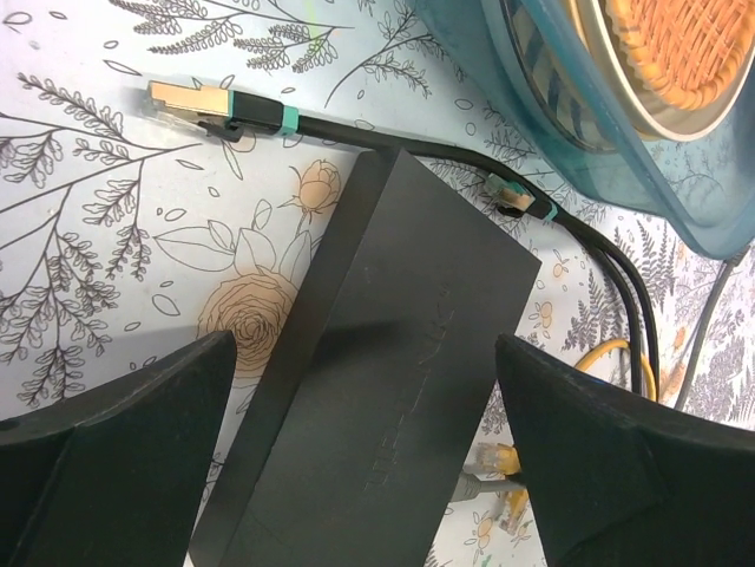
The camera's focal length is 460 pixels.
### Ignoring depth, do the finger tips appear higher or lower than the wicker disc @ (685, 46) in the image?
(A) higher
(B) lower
(B)

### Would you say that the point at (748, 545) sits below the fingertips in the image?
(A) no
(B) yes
(B)

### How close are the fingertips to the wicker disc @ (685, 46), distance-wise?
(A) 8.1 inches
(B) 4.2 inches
(A)

